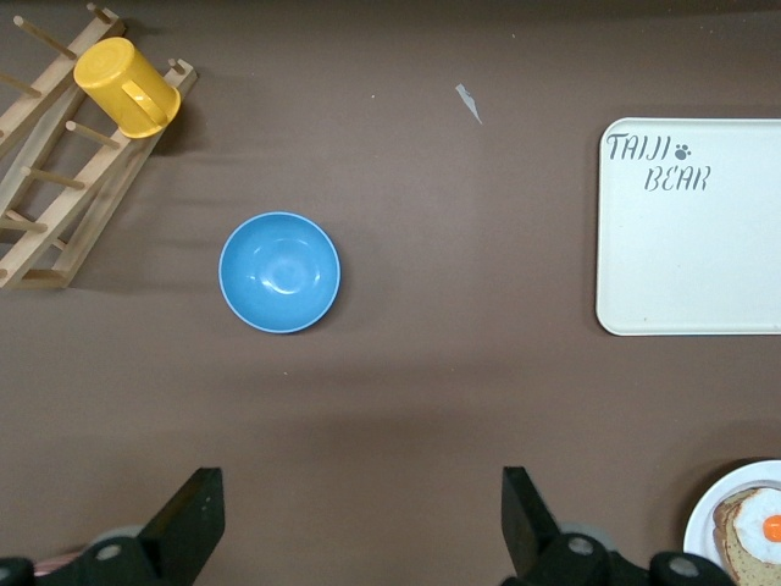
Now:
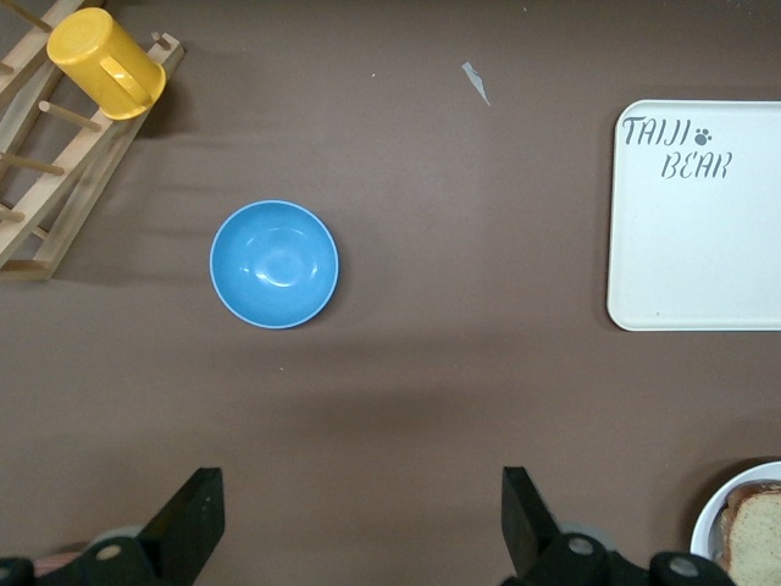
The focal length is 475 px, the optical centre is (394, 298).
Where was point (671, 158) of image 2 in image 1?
[653, 171]
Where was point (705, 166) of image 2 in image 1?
[686, 179]
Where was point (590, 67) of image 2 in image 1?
[575, 88]
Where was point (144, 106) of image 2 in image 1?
[160, 126]
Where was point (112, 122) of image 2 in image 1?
[130, 140]
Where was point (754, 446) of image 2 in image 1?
[742, 447]
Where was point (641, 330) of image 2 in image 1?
[629, 334]
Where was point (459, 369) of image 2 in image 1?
[455, 373]
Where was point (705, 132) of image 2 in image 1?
[685, 147]
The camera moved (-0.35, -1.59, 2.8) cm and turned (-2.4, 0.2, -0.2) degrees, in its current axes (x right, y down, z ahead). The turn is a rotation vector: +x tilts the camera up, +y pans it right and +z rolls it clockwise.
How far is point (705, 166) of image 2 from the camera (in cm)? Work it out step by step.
Same point in image 1: (686, 179)
Lens distortion: small
With the camera's turn undone = (686, 179) rotated by (2.4, -0.2, 0.2) degrees = (687, 159)
Disparity in x = 687 − 705 = -18 px
Pixels from centre = 687 − 394 = 293 px
Depth = (focal length × move right − pixels from centre × move ahead) / disparity = (475 × (-0.35) − 293 × 2.8) / (-18) = (-166.25 − 820.4) / (-18) = -986.65 / (-18) = 54.8 cm
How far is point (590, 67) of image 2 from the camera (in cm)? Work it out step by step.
Same point in image 1: (575, 88)
Lens distortion: small
With the camera's turn undone = (575, 88) rotated by (2.4, -0.2, 0.2) degrees = (577, 65)
Disparity in x = 577 − 590 = -13 px
Pixels from centre = 577 − 394 = 183 px
Depth = (focal length × move right − pixels from centre × move ahead) / disparity = (475 × (-0.35) − 183 × 2.8) / (-13) = (-166.25 − 512.4) / (-13) = -678.65 / (-13) = 52.2 cm
